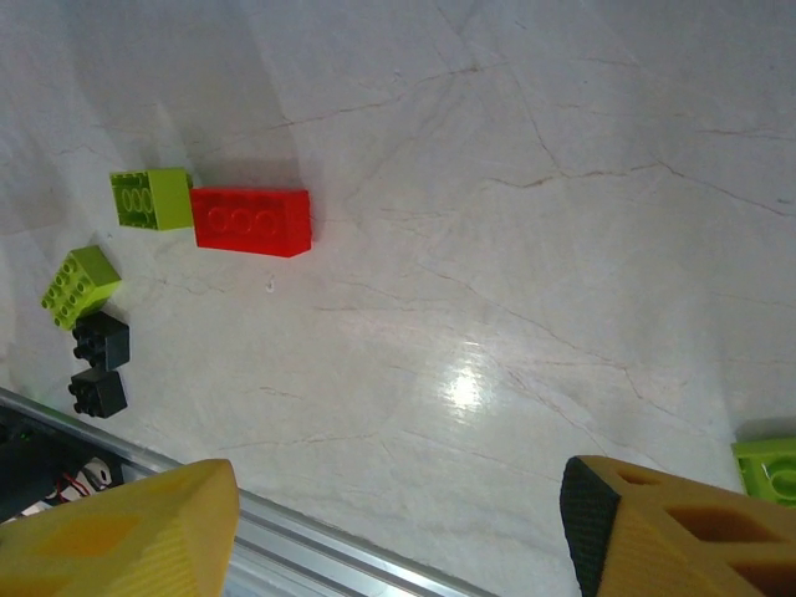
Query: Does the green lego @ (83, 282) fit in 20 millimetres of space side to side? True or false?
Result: False
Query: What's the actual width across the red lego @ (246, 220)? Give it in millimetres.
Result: It's about 32 millimetres across.
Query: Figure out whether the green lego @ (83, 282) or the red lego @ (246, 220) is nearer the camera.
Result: Looks like the red lego.
